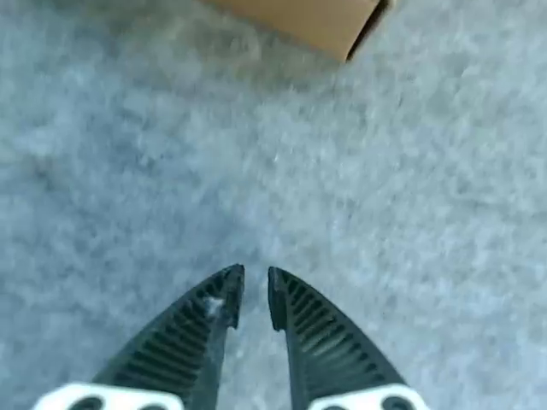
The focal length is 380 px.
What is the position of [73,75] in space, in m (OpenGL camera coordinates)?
(-0.077, 0.048, -0.143)

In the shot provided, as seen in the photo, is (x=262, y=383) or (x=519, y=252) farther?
(x=519, y=252)

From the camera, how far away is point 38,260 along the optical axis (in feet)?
0.426

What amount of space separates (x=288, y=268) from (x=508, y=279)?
0.087 metres

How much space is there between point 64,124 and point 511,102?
0.179m

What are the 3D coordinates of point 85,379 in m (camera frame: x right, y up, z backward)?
(-0.064, -0.057, -0.126)

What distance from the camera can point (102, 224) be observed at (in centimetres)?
13.5

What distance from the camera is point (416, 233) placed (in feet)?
0.490

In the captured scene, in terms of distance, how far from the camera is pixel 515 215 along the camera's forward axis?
15.6 centimetres

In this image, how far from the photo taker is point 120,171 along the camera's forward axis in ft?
0.455

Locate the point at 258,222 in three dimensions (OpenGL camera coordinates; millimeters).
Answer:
(-9, -6, -142)

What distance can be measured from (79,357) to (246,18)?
138 millimetres

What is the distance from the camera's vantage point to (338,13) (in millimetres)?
131

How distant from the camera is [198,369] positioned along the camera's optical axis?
0.085 m

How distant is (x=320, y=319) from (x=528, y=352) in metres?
0.099

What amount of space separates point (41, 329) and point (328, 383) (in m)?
0.100

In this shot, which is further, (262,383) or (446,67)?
(446,67)

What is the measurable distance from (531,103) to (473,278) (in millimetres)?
82

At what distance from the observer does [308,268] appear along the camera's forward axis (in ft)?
0.463

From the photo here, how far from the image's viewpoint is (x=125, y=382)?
7.8 centimetres
